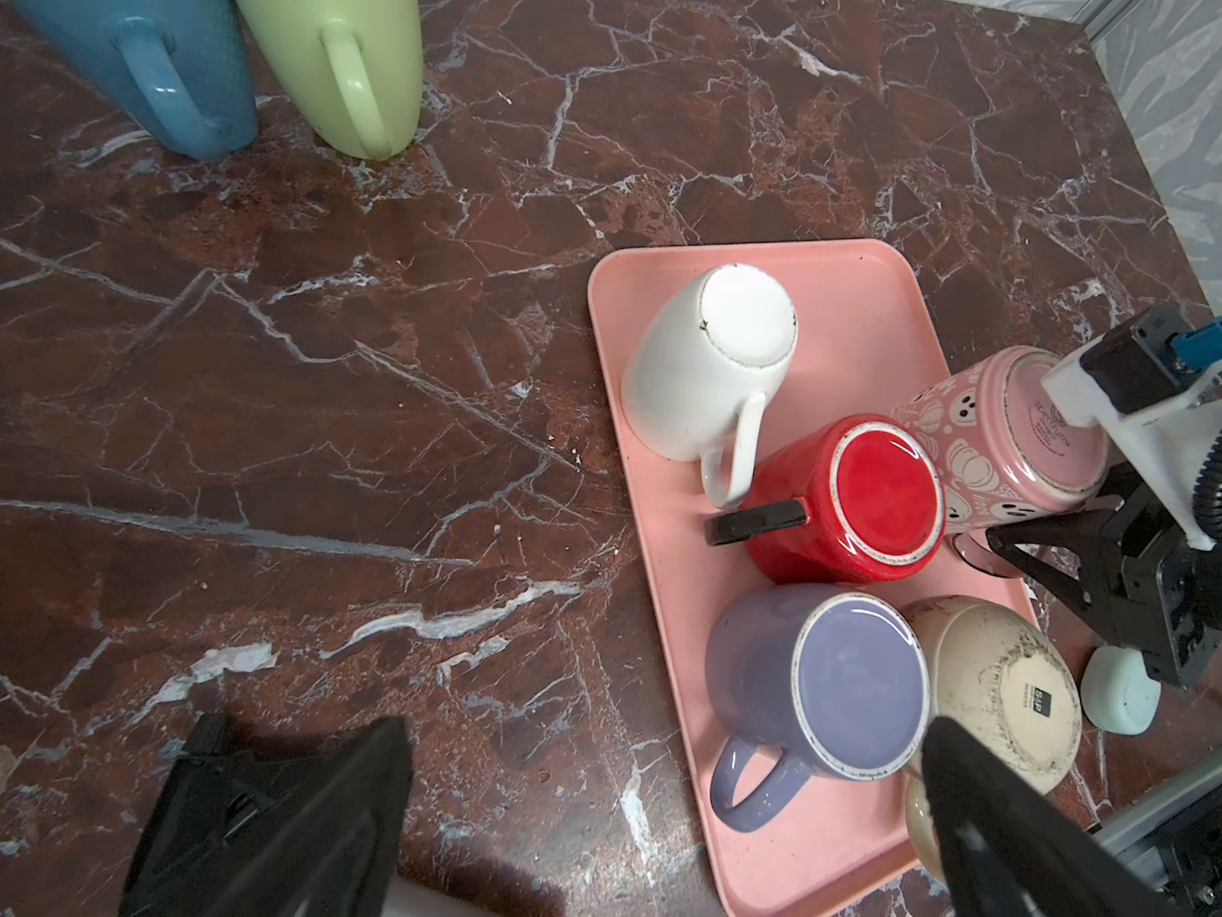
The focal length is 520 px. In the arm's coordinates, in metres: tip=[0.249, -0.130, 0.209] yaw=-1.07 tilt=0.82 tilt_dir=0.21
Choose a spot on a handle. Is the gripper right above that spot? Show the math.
Handle: at (748, 813)
Going straight down, the gripper lands at: (556, 677)
Gap right in the picture ~ 0.082 m
Gap up in the picture ~ -0.052 m
Picture right, in the arm's axes = (cos(yaw), sin(yaw)) = (cos(-1.07), sin(-1.07)) = (0.480, -0.877)
Picture up, in the arm's axes = (-sin(yaw), cos(yaw)) = (0.877, 0.480)
Move = gap right * picture right + gap up * picture up = 0.082 * (0.480, -0.877) + (-0.052) * (0.877, 0.480) = (-0.006, -0.097) m
Goal = tip + move = (0.249, -0.130) + (-0.006, -0.097) = (0.243, -0.227) m
Length of the move = sqrt((-0.006)**2 + (-0.097)**2) = 0.097 m
Lined up (within 0.02 m)? 0.097 >= 0.02, so no
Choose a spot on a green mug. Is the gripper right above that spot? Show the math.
Green mug: at (341, 49)
Going straight down, the gripper lands at: (556, 677)
Gap right in the picture ~ -0.119 m
Gap up in the picture ~ 0.255 m
Picture right, in the arm's axes = (cos(yaw), sin(yaw)) = (cos(-1.07), sin(-1.07)) = (0.480, -0.877)
Picture up, in the arm's axes = (-sin(yaw), cos(yaw)) = (0.877, 0.480)
Move = gap right * picture right + gap up * picture up = -0.119 * (0.480, -0.877) + 0.255 * (0.877, 0.480) = (0.167, 0.227) m
Goal = tip + move = (0.249, -0.130) + (0.167, 0.227) = (0.416, 0.097) m
Length of the move = sqrt(0.167**2 + 0.227**2) = 0.282 m
Lined up (within 0.02 m)? 0.282 >= 0.02, so no
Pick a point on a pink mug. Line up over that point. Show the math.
Pink mug: at (1023, 466)
Going straight down, the gripper lands at: (556, 677)
Gap right in the picture ~ 0.210 m
Gap up in the picture ~ 0.092 m
Picture right, in the arm's axes = (cos(yaw), sin(yaw)) = (cos(-1.07), sin(-1.07)) = (0.480, -0.877)
Picture up, in the arm's axes = (-sin(yaw), cos(yaw)) = (0.877, 0.480)
Move = gap right * picture right + gap up * picture up = 0.210 * (0.480, -0.877) + 0.092 * (0.877, 0.480) = (0.181, -0.140) m
Goal = tip + move = (0.249, -0.130) + (0.181, -0.140) = (0.430, -0.270) m
Length of the move = sqrt(0.181**2 + (-0.140)**2) = 0.229 m
Lined up already (within 0.02 m)? 0.229 >= 0.02, so no
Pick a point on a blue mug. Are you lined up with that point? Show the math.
Blue mug: at (163, 55)
Going straight down, the gripper lands at: (556, 677)
Gap right in the picture ~ -0.181 m
Gap up in the picture ~ 0.234 m
Picture right, in the arm's axes = (cos(yaw), sin(yaw)) = (cos(-1.07), sin(-1.07)) = (0.480, -0.877)
Picture up, in the arm's axes = (-sin(yaw), cos(yaw)) = (0.877, 0.480)
Move = gap right * picture right + gap up * picture up = -0.181 * (0.480, -0.877) + 0.234 * (0.877, 0.480) = (0.118, 0.271) m
Goal = tip + move = (0.249, -0.130) + (0.118, 0.271) = (0.367, 0.141) m
Length of the move = sqrt(0.118**2 + 0.271**2) = 0.296 m
Lined up (within 0.02 m)? 0.296 >= 0.02, so no
